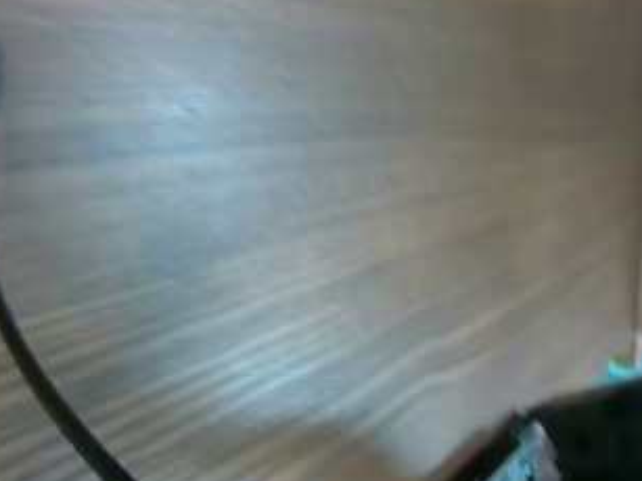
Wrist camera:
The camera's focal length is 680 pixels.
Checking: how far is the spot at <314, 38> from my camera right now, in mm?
322

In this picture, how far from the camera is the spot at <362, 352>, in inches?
15.2

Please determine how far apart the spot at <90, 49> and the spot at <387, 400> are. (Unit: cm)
27.0

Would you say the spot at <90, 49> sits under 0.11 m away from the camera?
No

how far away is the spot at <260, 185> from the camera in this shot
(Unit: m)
0.306

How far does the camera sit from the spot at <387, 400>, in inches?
16.3

